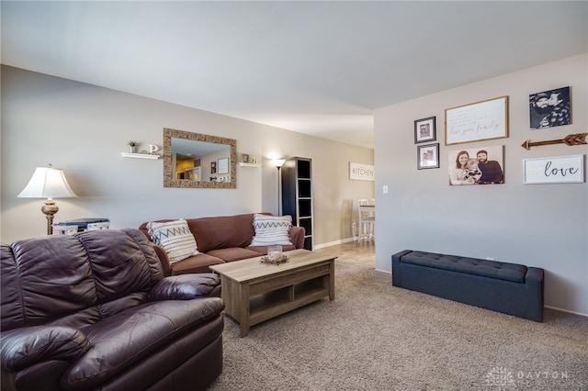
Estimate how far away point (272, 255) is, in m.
2.555
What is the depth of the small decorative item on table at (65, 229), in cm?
237.9
